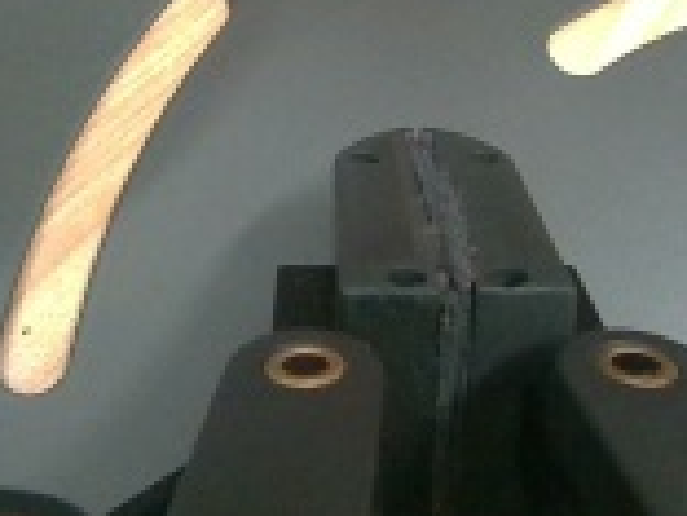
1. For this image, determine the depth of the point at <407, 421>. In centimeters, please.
It's about 7.6 centimeters away.
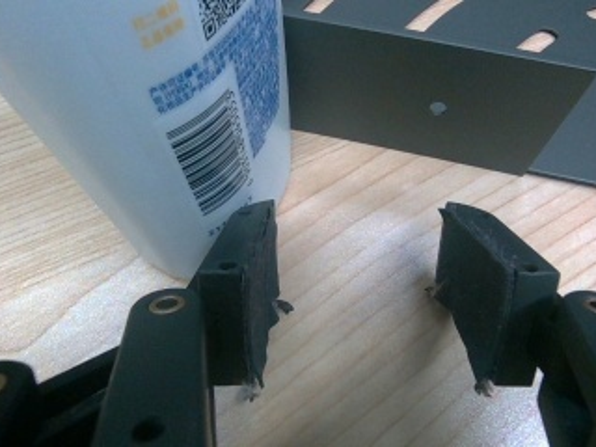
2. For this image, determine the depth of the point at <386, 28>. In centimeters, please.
It's about 9.7 centimeters away.
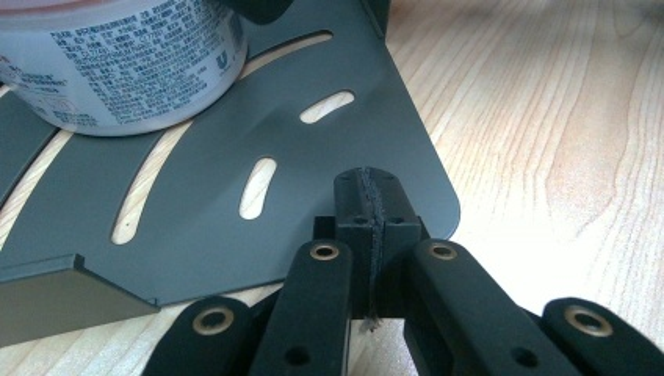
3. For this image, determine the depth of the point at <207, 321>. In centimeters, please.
It's about 5.5 centimeters away.
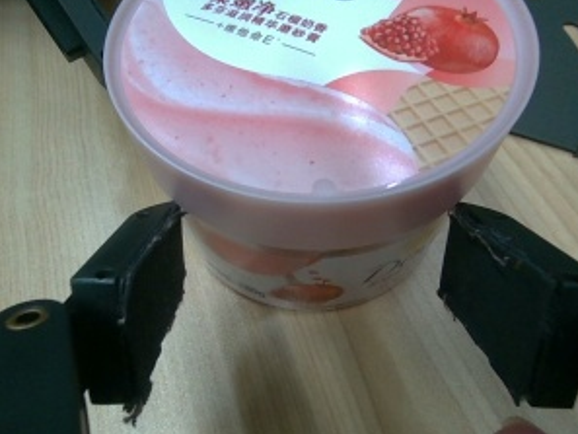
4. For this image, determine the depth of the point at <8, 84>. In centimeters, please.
It's about 18.8 centimeters away.
